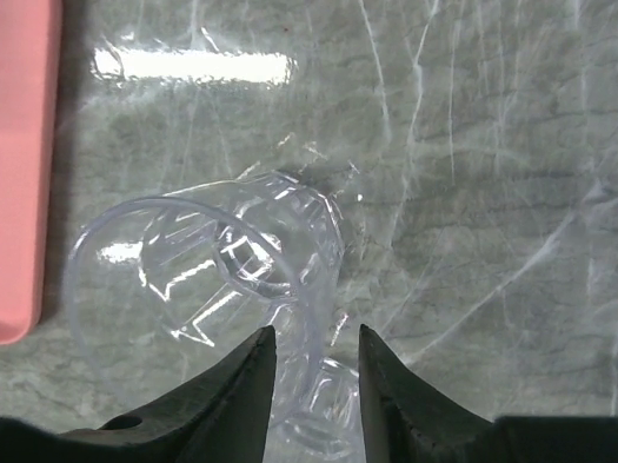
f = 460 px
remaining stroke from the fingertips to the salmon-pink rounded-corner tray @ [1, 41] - 0.130m
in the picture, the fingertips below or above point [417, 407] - above
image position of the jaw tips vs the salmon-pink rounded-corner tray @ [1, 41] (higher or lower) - lower
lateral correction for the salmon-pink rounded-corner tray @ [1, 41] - left
